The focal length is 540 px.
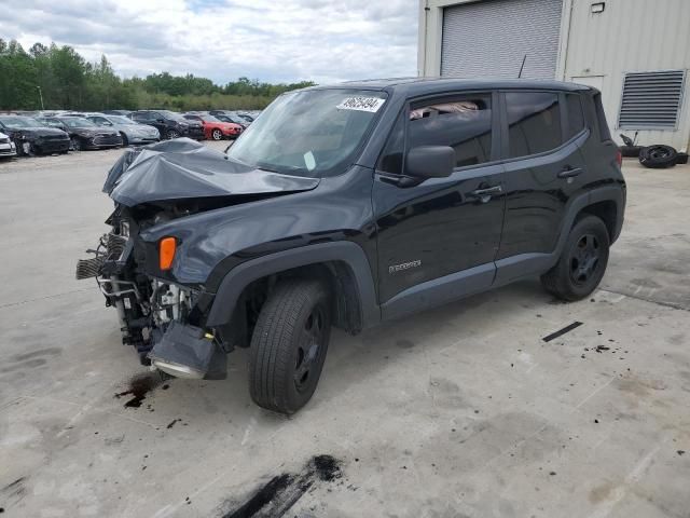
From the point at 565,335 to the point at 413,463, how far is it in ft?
6.15

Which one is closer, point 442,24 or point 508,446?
point 508,446

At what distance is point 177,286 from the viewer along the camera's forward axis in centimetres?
259

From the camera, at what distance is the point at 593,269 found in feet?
14.9

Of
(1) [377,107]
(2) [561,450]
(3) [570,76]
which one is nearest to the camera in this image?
(2) [561,450]

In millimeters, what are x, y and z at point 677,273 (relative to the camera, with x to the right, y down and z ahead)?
(3165, 139, 5113)

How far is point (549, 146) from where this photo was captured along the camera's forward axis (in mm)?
3971

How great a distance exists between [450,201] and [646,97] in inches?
543

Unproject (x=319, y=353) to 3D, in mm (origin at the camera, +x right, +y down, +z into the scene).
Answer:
(-142, 528, 3010)

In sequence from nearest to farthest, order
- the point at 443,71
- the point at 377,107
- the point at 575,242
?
the point at 377,107, the point at 575,242, the point at 443,71

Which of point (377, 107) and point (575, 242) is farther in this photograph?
point (575, 242)

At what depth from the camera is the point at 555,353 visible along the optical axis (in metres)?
3.58

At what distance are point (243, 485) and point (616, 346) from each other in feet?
8.70

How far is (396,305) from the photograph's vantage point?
3.18 m

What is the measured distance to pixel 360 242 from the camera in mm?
2902

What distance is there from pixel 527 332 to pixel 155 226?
8.79 ft

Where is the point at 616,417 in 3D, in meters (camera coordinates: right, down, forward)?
(1.44, 0.84, 2.85)

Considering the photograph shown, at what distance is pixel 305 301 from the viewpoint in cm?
274

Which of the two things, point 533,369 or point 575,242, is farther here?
point 575,242

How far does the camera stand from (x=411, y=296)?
10.6ft

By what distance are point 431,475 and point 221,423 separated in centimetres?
115

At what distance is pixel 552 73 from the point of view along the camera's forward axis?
1614 cm

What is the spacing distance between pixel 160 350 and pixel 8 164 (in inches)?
666
